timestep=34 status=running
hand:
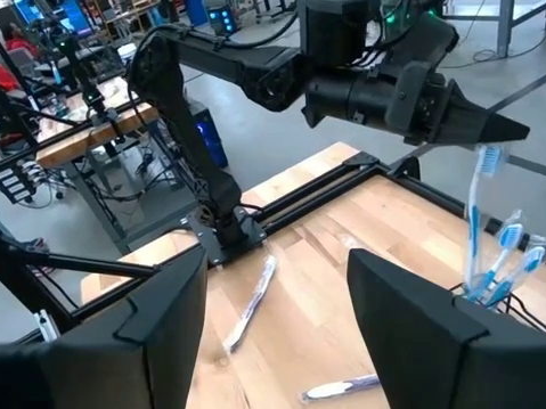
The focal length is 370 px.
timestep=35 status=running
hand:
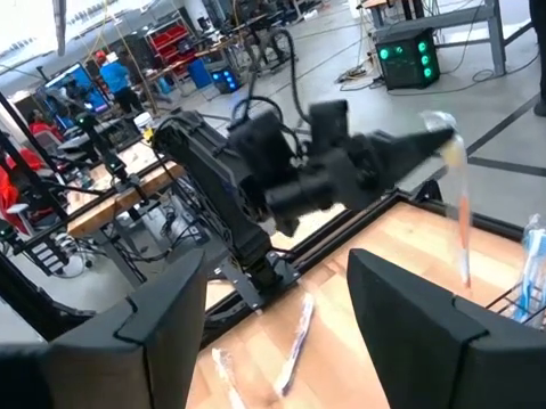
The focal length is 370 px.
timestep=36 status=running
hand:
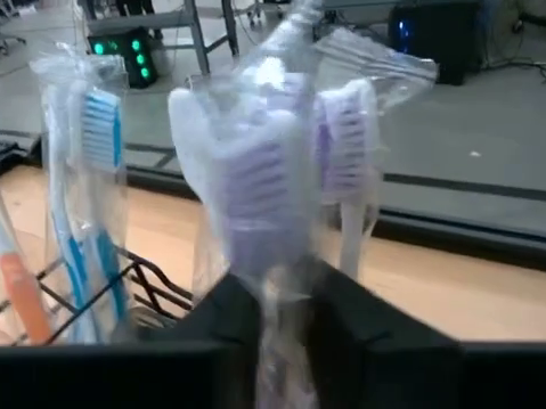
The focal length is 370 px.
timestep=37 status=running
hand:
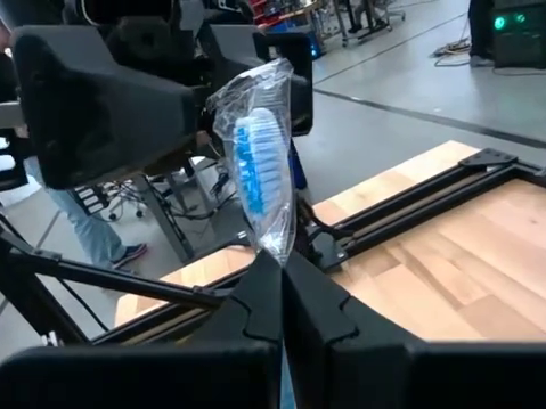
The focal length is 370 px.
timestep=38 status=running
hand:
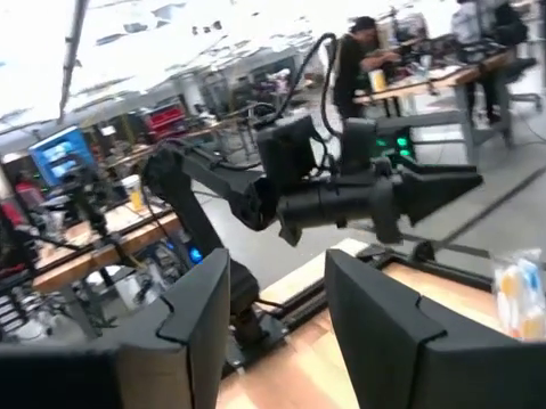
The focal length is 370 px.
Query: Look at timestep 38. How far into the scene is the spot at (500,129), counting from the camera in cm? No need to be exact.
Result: 350 cm
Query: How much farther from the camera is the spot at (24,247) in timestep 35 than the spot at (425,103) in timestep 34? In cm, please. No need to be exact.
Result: 139 cm
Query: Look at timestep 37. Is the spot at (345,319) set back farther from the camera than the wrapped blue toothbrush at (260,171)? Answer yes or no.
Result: No
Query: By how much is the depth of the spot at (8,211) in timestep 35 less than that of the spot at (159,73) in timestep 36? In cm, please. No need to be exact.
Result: 46 cm
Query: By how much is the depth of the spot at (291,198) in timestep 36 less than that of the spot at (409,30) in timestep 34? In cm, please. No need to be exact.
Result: 27 cm
